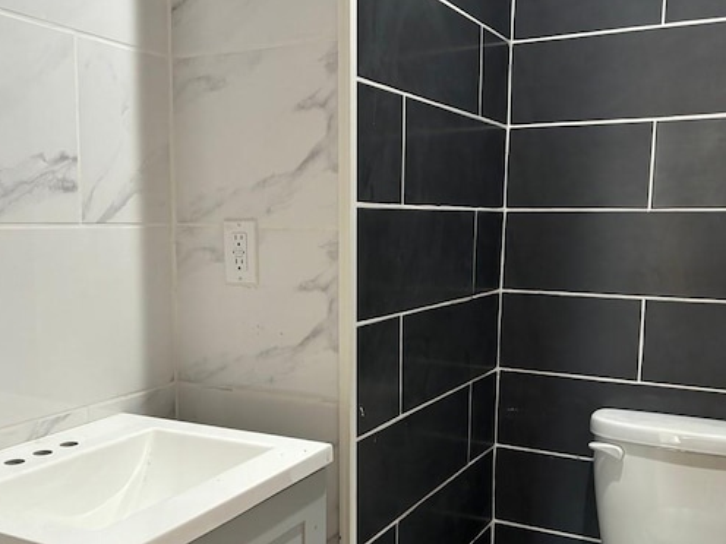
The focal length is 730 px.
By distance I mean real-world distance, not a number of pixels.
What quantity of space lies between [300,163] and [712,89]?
1.02m

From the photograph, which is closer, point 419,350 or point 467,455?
point 419,350

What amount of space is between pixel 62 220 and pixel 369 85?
0.56 m

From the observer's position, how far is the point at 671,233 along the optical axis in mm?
1725

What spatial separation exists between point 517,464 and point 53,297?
4.18ft

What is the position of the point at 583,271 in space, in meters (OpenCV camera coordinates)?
(0.55, 0.00, 1.82)

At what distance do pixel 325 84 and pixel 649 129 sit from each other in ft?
2.95

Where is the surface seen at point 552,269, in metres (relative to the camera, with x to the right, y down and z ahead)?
(0.48, -0.01, 1.86)

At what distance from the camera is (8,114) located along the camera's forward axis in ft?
3.58

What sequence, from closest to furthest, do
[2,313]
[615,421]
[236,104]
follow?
[2,313] → [236,104] → [615,421]

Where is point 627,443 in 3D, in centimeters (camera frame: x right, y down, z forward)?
(60, 39, 164)

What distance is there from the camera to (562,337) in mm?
1852

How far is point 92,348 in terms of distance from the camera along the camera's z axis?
1.24 m

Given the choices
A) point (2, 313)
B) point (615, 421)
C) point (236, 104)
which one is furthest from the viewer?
point (615, 421)

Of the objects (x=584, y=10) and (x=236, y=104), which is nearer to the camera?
(x=236, y=104)

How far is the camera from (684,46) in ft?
5.58

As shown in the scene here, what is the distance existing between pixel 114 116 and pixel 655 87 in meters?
1.22

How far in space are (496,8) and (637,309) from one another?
0.81 m

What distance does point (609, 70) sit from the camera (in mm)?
1776

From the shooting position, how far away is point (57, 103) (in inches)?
45.9

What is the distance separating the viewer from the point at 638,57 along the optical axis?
1746 mm

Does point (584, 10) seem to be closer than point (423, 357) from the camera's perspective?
No

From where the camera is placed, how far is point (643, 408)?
1.77 m
